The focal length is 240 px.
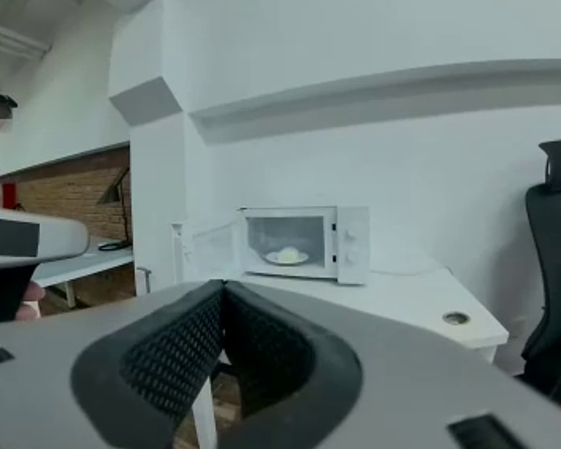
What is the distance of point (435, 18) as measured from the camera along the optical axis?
0.66 m

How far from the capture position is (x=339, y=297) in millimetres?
734

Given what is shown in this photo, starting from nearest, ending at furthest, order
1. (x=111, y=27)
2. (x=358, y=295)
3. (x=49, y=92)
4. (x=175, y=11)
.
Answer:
(x=358, y=295), (x=175, y=11), (x=111, y=27), (x=49, y=92)

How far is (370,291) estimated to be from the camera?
0.75m

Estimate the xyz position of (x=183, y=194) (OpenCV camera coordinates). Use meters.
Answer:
(-0.457, -0.130, 1.065)

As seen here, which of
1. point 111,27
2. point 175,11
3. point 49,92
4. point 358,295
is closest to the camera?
point 358,295

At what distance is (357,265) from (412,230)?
41.0 centimetres

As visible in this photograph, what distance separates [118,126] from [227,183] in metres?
0.87

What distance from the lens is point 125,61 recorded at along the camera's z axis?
87.3cm

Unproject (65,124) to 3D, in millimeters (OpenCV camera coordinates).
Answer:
(-1820, -758, 1406)

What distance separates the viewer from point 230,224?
2.614 ft

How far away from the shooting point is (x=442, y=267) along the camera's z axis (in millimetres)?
991

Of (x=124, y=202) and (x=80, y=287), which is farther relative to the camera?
(x=80, y=287)

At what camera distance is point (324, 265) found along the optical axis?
0.85 meters

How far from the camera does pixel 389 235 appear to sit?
103.7 centimetres

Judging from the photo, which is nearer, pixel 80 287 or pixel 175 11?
pixel 175 11

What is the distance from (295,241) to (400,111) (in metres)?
0.72

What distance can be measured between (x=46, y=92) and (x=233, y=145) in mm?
2346

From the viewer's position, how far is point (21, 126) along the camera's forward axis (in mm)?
1727

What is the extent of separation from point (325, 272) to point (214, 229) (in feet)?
1.29

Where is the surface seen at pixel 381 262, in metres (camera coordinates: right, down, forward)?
(0.437, 0.175, 1.066)

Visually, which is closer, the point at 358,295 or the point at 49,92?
the point at 358,295

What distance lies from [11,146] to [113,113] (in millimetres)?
2520
